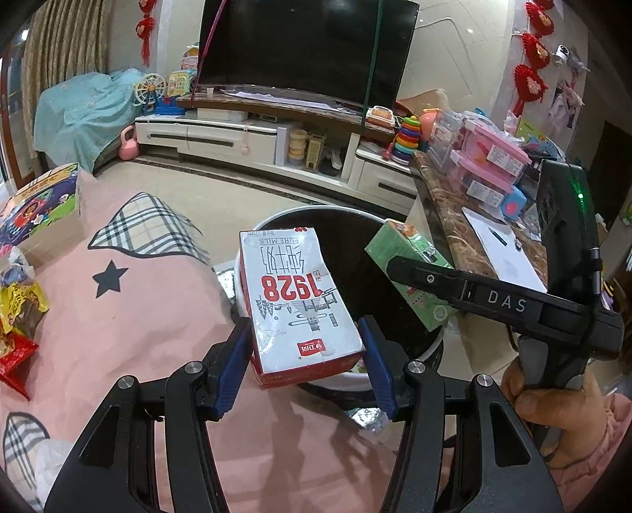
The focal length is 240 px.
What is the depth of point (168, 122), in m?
1.206
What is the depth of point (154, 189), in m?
1.174
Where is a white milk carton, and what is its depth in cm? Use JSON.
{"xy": [306, 334], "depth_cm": 10.3}
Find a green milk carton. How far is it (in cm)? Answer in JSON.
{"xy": [395, 239], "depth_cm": 17.0}
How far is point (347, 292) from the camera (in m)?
0.339
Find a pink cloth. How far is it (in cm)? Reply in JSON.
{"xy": [286, 451], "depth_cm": 12.6}
